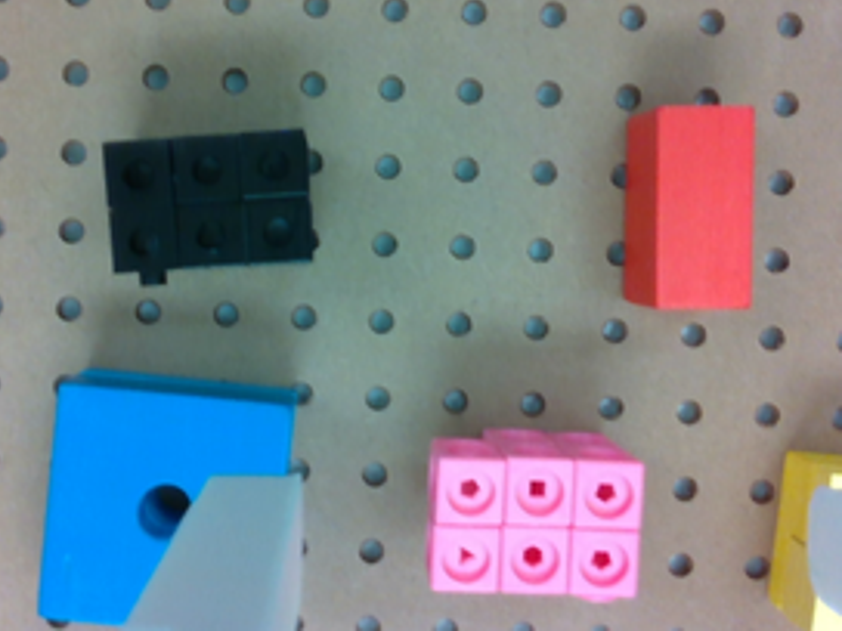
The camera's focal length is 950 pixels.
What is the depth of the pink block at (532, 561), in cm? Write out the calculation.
Real span ≈ 1.9 cm
Endpoints: (503, 561), (568, 561)
Span in the image = 568 − 503 = 65 px
Distance from the camera = focal length × real span / span in the image = 950 × 1.9 / 65 = 27.8 cm
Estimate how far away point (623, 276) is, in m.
0.310
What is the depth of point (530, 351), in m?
0.310
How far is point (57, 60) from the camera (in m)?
0.306
